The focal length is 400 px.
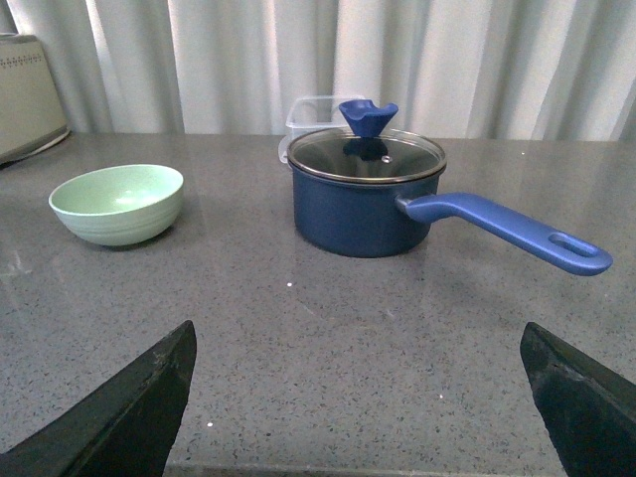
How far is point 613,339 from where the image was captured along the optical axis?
0.32 metres

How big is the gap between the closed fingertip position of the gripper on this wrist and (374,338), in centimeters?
22.6

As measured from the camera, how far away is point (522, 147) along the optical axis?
75.3 centimetres

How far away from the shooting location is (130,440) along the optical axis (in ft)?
0.23

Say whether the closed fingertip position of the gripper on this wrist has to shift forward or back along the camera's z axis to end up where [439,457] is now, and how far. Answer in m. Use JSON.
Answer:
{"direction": "forward", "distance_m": 0.132}

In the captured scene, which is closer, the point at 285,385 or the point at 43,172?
the point at 285,385

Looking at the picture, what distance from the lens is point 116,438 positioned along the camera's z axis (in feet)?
0.22

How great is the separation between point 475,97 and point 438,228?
0.42m

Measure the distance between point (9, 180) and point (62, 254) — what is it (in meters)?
0.29

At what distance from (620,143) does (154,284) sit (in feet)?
2.90

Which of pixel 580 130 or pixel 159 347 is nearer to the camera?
pixel 159 347

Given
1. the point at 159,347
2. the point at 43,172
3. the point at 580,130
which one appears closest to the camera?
the point at 159,347

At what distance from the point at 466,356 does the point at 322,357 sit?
0.11 m

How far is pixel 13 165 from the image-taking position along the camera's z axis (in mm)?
662

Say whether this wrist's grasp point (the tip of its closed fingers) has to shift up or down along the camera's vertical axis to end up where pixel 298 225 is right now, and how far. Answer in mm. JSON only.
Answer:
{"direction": "up", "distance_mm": 43}

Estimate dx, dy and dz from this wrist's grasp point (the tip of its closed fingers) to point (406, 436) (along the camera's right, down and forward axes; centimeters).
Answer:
(4.7, 9.8, 14.4)

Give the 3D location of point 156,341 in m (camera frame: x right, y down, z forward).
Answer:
(-0.129, 0.078, 0.314)

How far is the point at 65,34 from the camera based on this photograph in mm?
743

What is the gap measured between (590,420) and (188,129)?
0.85 meters

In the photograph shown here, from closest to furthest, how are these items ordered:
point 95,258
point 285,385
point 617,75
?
1. point 285,385
2. point 95,258
3. point 617,75

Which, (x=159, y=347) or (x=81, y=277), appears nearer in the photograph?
(x=159, y=347)

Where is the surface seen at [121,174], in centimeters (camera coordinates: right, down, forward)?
(-24.2, -8.5, 48.5)

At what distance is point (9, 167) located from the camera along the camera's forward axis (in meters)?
0.65

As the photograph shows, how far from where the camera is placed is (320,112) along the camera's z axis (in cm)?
78.7

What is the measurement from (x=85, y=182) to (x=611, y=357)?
1.789ft

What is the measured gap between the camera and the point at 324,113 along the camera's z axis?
0.79m

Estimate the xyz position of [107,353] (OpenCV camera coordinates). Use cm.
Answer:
(-16.2, 8.5, 30.3)
